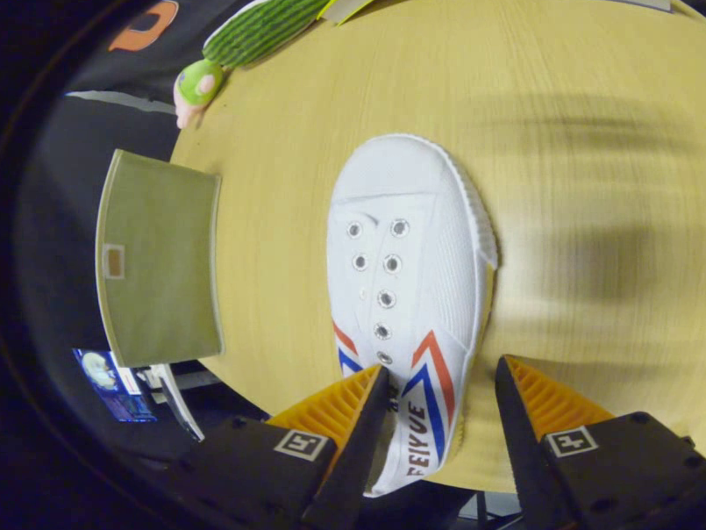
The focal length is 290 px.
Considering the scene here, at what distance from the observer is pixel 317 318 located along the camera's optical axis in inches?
9.69

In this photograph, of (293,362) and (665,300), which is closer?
(665,300)

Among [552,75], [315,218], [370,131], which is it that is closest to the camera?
[552,75]

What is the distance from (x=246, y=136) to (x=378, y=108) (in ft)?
0.729

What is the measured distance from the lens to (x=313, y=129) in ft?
0.854

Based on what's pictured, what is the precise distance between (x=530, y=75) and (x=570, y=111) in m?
0.048

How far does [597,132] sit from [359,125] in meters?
0.188

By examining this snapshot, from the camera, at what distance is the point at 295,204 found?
0.867ft

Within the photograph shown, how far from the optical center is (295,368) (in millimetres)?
268

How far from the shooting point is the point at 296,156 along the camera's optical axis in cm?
27.0

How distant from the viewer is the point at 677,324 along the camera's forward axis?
77mm

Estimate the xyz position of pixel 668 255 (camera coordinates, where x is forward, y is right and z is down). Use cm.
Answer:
(8.4, 16.6, -0.5)

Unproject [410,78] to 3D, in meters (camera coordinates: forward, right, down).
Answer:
(0.195, 0.035, -0.183)

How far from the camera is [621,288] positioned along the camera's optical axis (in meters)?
0.104

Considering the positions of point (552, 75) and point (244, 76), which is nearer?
point (552, 75)

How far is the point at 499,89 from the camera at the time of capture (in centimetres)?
14.8

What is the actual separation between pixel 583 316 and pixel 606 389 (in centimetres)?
5.9

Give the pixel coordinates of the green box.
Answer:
(156, 256)
